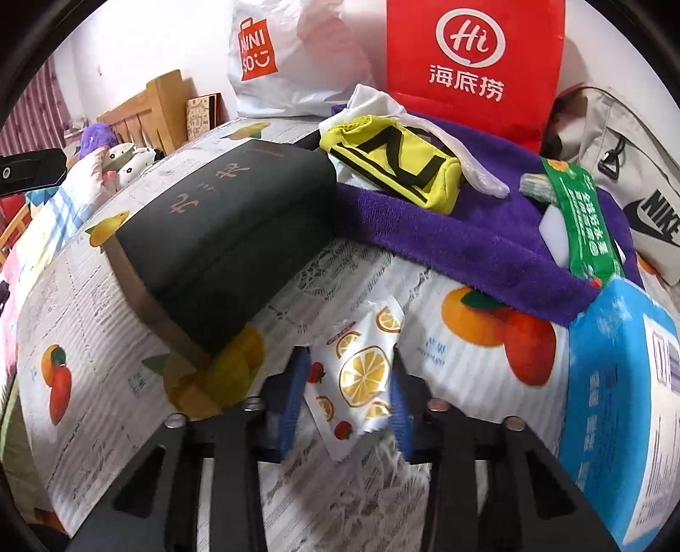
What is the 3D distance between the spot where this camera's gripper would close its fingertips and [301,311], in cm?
3.8

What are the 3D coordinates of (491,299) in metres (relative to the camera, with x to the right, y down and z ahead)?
(0.089, 0.007, 0.143)

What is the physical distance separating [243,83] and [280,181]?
34.9cm

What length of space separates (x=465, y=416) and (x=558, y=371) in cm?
10.1

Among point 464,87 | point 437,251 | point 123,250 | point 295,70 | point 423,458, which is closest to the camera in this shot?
point 423,458

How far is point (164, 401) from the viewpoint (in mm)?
108

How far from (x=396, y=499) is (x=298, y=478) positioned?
0.045 m

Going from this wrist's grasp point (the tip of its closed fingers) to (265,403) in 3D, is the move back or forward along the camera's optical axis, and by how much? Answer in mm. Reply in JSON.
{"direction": "back", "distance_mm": 50}

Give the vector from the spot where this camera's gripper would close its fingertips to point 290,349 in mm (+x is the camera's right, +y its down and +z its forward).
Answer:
(-30, -5, 1)

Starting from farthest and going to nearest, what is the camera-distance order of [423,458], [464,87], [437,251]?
[464,87] → [437,251] → [423,458]

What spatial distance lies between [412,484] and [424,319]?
0.284 ft

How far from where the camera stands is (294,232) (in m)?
0.131

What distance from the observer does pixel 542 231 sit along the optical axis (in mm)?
173

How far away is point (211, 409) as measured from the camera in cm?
10.9

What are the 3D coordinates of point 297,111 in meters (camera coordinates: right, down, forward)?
(-0.070, -0.259, 0.312)

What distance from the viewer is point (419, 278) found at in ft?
0.505

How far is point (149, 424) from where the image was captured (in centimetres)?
9.9

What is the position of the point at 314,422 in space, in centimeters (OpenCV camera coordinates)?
(-1.4, 6.1, 10.9)

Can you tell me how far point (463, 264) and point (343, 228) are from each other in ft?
0.251

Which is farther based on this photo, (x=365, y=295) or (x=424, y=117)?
(x=424, y=117)

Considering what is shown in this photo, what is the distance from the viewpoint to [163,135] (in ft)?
2.054

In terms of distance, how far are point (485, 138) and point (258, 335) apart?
307 millimetres

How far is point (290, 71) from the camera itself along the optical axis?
0.252m

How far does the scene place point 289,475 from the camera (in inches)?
3.66

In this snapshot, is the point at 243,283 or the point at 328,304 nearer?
the point at 243,283

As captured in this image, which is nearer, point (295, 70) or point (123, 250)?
point (123, 250)

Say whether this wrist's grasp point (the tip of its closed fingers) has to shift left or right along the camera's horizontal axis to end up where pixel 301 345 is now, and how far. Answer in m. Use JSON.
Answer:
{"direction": "left", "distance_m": 0.024}
